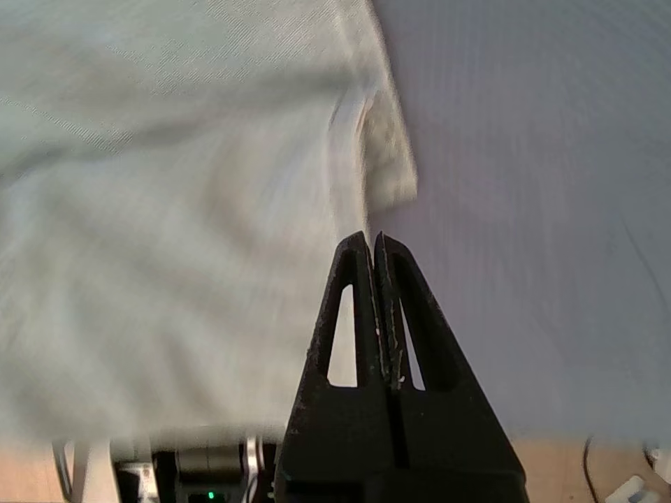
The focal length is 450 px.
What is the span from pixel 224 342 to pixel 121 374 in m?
0.082

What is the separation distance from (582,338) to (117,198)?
32.5cm

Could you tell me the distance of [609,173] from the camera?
0.903 ft

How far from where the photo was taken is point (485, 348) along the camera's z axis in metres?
0.301

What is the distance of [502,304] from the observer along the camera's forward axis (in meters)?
0.296

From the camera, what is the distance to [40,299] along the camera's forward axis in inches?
13.04

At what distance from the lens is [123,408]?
32.5 cm

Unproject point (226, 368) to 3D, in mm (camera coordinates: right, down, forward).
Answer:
(-79, 85, 324)

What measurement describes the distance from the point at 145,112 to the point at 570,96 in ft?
0.868

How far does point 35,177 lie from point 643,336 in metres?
0.422

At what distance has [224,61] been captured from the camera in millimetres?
273

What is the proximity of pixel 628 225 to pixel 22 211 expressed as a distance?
409mm

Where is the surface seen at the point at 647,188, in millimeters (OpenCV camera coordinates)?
(190, -39, 274)

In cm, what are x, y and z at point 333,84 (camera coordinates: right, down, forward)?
(-0.1, -10.0, 27.1)

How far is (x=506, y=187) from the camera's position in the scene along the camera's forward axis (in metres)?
0.280

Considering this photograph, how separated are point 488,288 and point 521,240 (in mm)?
37

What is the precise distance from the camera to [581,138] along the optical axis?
273 mm

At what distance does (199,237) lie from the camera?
0.970 feet
